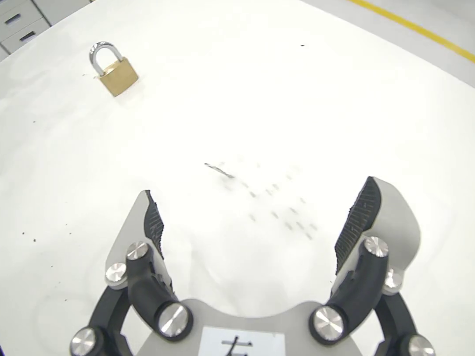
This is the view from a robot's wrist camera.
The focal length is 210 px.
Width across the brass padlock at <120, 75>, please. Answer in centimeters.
4.0
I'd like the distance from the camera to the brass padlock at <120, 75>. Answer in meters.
0.269
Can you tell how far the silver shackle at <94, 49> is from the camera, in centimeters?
23.4
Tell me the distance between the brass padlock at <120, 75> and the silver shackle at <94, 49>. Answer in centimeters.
4.0
